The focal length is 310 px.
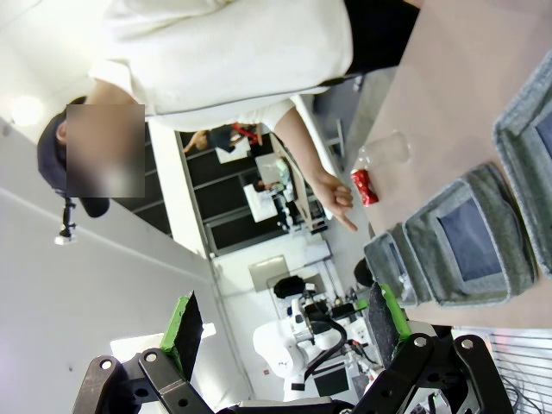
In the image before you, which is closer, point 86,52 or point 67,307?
point 67,307

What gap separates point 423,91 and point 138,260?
10.187ft

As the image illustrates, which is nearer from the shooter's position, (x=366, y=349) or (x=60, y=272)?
(x=60, y=272)

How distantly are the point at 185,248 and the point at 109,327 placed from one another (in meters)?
2.58

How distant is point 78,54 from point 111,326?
305.1 cm

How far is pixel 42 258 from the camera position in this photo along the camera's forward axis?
5.390 feet

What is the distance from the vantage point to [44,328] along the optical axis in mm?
1434

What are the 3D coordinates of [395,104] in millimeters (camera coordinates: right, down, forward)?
(292, -259, 686)

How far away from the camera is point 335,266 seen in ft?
18.36

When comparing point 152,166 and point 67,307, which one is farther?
point 152,166

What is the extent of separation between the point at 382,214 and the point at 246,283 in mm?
4740

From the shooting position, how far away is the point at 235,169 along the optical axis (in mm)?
5602

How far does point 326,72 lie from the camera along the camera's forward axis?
0.67 m

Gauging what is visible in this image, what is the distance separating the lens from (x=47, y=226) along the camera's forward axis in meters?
1.78

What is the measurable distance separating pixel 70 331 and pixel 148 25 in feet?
6.42

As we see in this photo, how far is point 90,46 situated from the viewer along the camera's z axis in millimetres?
2884

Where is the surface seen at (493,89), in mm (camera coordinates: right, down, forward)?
(336, -189, 370)

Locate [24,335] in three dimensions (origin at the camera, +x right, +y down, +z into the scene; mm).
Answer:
(-1360, 666, 1250)

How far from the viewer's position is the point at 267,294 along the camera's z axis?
5.49m

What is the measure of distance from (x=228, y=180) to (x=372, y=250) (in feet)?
15.61

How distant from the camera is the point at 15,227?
4.788ft

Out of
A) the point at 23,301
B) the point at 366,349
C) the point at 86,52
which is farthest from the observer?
the point at 86,52

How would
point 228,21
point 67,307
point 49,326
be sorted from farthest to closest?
point 67,307 > point 49,326 > point 228,21
